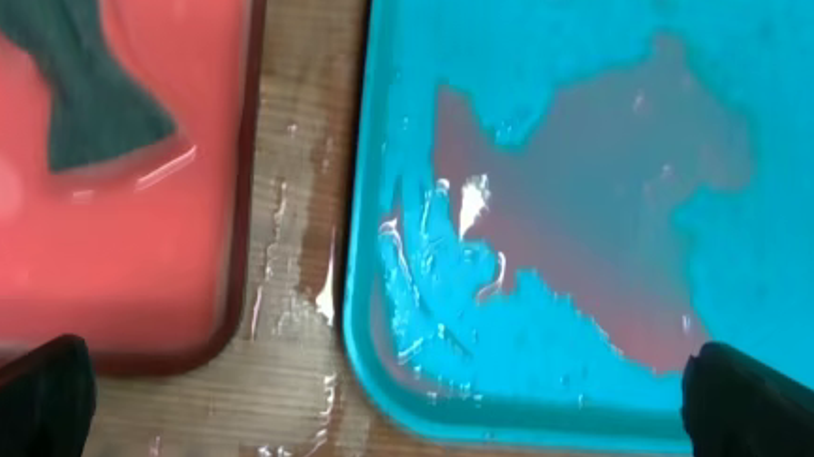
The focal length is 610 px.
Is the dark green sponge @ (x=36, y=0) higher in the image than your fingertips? Yes
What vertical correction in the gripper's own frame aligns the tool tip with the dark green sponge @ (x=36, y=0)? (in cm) 2.1 up
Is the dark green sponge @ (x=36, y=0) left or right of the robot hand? left
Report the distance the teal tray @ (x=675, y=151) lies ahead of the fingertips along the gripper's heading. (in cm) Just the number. 21.6
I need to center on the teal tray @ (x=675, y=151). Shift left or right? right
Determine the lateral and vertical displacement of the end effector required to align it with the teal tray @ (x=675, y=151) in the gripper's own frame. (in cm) 14.9 right, then 6.7 down
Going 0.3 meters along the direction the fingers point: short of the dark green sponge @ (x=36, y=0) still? No
